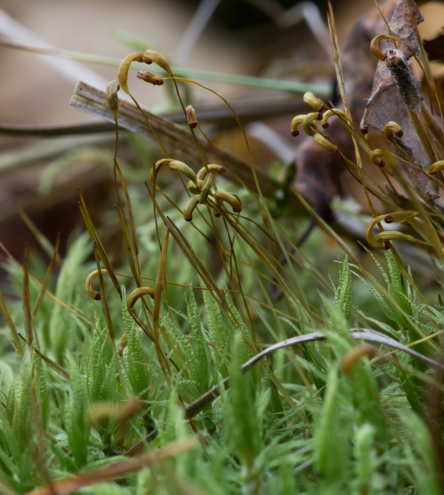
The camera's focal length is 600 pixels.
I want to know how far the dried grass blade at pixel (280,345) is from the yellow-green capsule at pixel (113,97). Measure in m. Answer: 0.019 m.
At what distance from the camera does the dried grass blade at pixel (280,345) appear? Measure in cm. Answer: 3.5 cm.
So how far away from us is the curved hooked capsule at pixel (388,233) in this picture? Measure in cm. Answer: 3.8 cm.
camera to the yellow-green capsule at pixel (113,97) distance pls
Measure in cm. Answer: 3.8 cm.
